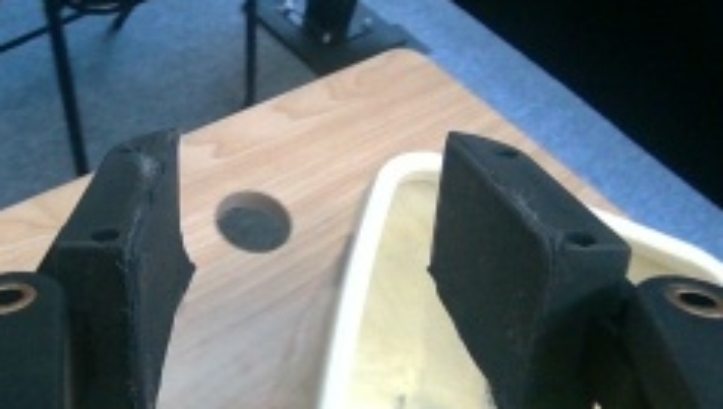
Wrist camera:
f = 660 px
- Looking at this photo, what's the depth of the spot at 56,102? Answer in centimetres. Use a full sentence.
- The spot at 56,102 sits 120.1 cm from the camera.
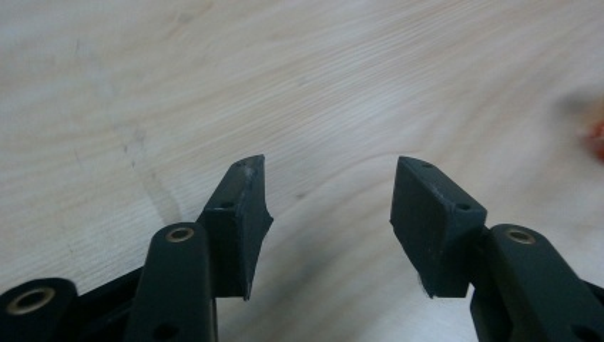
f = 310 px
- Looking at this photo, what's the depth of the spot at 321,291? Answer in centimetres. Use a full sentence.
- The spot at 321,291 sits 12.5 cm from the camera.
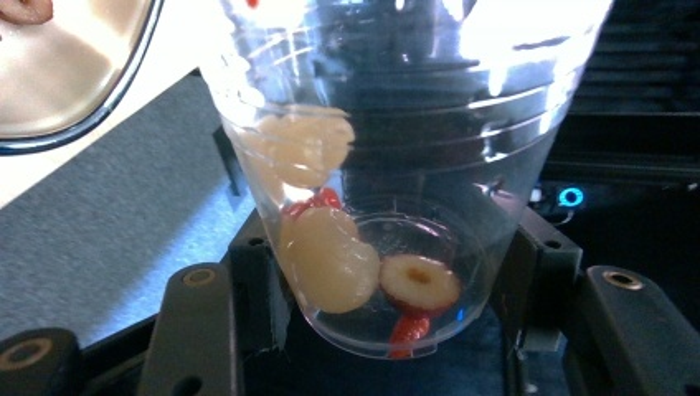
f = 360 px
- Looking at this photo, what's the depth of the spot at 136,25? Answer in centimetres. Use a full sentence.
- The spot at 136,25 sits 11.5 cm from the camera.
